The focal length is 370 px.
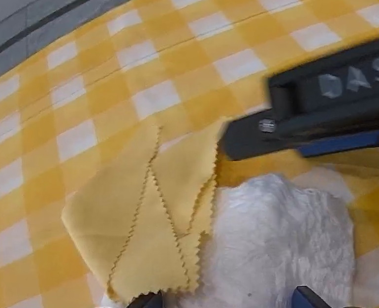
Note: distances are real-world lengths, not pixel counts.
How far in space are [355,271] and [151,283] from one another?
0.317 feet

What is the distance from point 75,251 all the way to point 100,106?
0.349 ft

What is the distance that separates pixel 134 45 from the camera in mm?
289

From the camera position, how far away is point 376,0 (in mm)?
259

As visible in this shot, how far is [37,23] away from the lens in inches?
46.73

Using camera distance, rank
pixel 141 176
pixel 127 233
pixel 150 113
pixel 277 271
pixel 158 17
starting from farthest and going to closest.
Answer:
pixel 158 17 > pixel 150 113 > pixel 141 176 > pixel 127 233 > pixel 277 271

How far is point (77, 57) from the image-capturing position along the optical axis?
0.995ft

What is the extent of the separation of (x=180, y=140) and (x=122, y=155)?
0.04 meters

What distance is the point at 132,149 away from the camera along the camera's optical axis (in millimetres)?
225

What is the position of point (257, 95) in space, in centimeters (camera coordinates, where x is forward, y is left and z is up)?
(23.0, -4.3, 3.7)

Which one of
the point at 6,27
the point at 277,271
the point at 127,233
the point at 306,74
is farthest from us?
the point at 6,27

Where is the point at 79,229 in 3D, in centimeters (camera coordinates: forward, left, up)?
(19.4, 6.1, -4.0)

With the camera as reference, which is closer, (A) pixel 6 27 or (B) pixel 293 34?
(B) pixel 293 34

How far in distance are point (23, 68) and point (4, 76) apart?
0.03 m

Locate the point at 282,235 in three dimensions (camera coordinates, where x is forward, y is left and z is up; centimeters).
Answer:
(15.6, -4.1, -3.5)

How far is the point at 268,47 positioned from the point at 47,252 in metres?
0.20

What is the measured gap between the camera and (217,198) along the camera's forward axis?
0.586ft

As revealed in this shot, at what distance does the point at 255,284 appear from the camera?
14.4cm

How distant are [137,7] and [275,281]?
0.892 feet

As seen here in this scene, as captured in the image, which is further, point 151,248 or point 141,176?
point 141,176

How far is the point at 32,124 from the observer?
273mm

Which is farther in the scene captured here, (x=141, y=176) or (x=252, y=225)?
(x=141, y=176)

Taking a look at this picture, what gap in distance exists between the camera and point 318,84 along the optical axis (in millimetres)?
114
